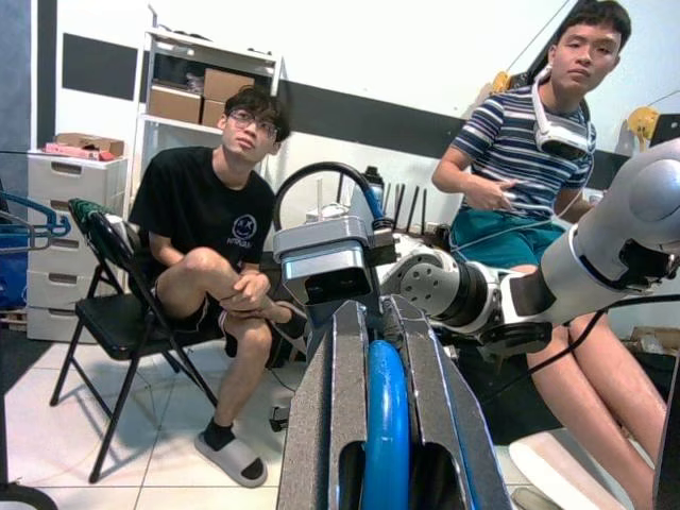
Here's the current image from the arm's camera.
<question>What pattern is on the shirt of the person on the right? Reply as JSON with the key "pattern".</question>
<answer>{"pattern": "horizontal stripes"}</answer>
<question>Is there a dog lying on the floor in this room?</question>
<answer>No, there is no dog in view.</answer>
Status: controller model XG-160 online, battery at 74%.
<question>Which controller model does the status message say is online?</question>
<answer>The controller model that is online is XG-160.</answer>
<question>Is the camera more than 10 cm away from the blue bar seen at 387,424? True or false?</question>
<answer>False.</answer>
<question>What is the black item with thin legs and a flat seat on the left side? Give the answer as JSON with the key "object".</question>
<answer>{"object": "folding chair"}</answer>
